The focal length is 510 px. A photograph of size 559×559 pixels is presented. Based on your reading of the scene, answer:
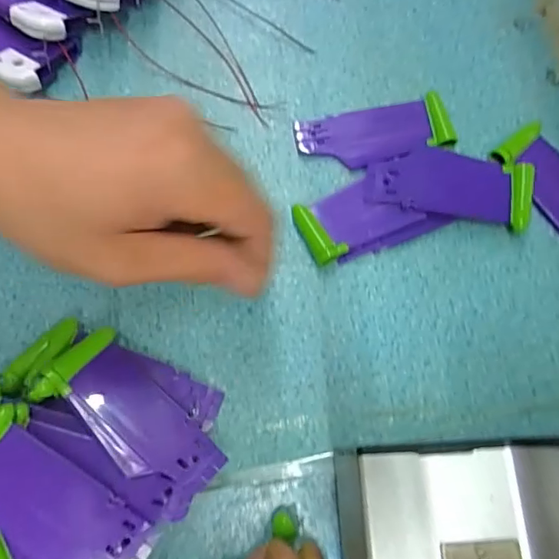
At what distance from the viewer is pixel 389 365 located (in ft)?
0.860

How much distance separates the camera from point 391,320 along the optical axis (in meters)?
0.271

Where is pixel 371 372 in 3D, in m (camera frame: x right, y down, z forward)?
(0.047, 0.047, 0.261)

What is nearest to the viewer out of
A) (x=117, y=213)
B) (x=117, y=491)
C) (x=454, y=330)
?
(x=117, y=213)

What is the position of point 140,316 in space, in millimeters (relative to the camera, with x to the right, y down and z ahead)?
(-73, 20, 268)

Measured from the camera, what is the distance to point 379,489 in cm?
16.9

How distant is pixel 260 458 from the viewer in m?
0.245

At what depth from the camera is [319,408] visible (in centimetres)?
25.4

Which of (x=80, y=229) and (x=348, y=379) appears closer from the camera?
(x=80, y=229)

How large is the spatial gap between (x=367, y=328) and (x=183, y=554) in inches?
5.51

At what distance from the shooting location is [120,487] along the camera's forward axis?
217mm

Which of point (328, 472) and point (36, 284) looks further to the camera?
point (36, 284)

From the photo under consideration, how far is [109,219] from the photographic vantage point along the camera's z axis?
17.4 cm

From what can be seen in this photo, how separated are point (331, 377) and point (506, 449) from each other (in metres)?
0.101

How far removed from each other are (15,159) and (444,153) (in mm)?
219

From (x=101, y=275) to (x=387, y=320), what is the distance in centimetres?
15.1

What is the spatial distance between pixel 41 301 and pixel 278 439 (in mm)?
144

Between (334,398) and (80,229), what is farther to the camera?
(334,398)

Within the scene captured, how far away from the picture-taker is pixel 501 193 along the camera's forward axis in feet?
0.917

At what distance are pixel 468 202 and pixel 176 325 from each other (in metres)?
0.171

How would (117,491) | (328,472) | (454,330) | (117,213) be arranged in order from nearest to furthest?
1. (117,213)
2. (117,491)
3. (328,472)
4. (454,330)

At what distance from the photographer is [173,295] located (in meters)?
0.273

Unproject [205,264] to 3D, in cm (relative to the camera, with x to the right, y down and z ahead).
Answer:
(-2.9, -0.6, 20.1)
